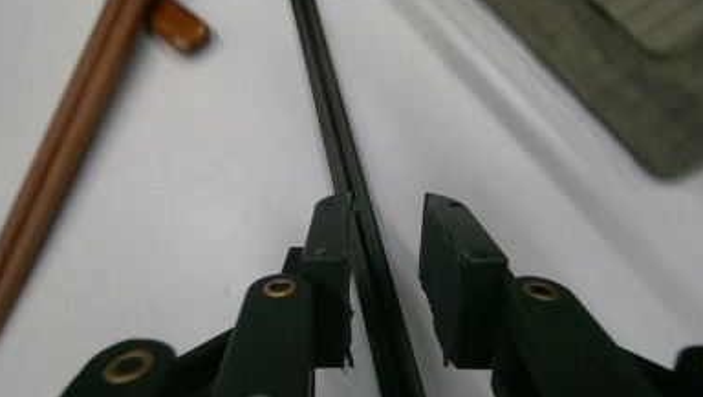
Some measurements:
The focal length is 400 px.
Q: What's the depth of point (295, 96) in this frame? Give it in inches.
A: I'd estimate 5.7 inches.
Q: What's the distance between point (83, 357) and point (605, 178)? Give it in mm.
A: That's roughly 177 millimeters.
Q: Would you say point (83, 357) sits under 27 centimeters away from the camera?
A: yep
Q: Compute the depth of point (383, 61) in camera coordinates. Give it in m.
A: Estimated at 0.152 meters.
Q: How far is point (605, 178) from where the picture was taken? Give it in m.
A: Its depth is about 0.140 meters.
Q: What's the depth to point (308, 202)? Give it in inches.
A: 5.2 inches from the camera.
